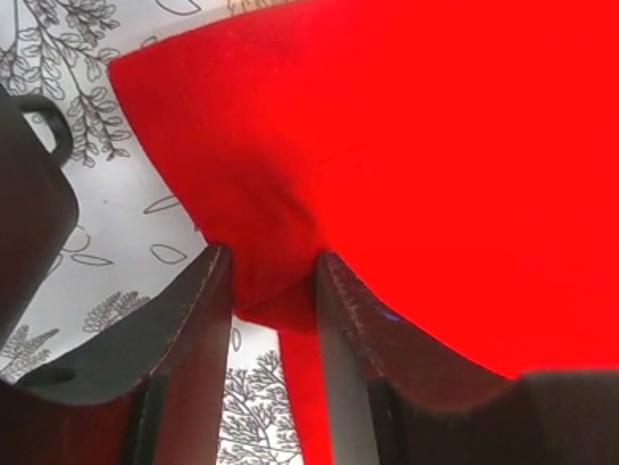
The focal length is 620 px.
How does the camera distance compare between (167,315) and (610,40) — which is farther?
(610,40)

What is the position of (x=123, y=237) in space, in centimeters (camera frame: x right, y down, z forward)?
(-4.8, 0.1, 15.7)

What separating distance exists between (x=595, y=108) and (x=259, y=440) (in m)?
0.131

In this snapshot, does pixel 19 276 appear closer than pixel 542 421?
No

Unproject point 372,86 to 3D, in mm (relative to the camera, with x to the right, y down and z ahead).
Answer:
(15, -34, 144)

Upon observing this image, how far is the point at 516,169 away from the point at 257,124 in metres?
0.066

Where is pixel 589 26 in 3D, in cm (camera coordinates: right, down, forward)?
(6.4, -4.7, 14.1)

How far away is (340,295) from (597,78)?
88 mm

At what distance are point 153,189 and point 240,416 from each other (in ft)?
0.245

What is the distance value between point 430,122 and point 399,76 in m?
0.014

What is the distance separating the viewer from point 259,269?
164 millimetres

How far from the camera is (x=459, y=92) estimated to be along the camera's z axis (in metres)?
0.147

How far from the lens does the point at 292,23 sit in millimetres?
135

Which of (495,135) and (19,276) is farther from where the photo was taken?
(495,135)

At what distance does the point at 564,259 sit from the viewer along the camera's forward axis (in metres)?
0.171

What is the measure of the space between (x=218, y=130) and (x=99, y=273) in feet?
0.167

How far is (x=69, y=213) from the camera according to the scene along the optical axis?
0.400 feet

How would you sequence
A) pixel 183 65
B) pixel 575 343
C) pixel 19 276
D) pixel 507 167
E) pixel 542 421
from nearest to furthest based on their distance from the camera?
pixel 542 421 → pixel 19 276 → pixel 183 65 → pixel 507 167 → pixel 575 343

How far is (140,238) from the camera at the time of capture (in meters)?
0.158

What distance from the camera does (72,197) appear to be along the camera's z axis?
125 millimetres

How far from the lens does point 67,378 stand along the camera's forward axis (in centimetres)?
7.3

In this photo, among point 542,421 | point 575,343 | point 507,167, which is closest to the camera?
point 542,421

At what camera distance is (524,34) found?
0.141 meters
